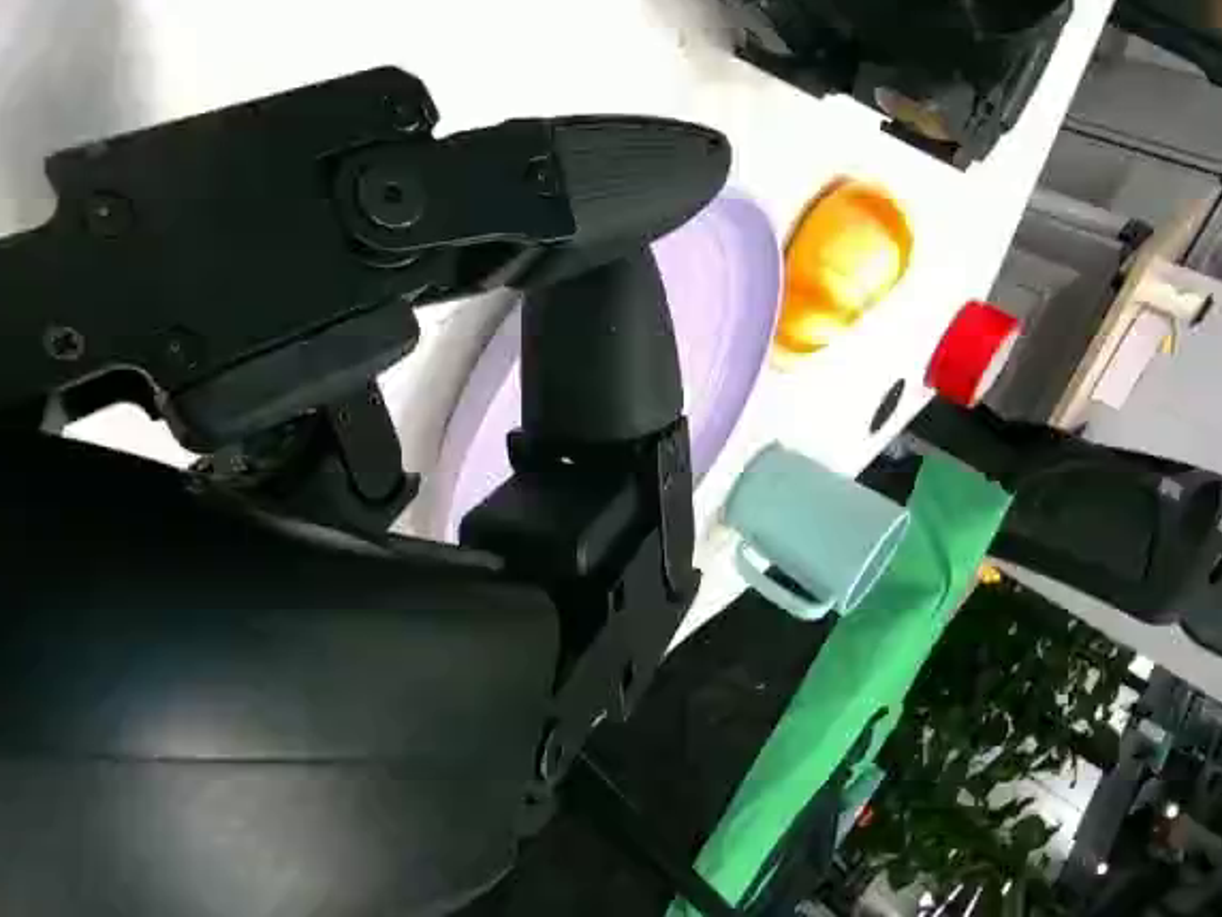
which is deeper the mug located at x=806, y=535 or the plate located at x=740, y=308 mug
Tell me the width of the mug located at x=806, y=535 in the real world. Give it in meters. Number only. 0.117
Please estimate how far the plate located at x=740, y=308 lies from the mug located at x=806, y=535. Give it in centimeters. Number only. 19.8
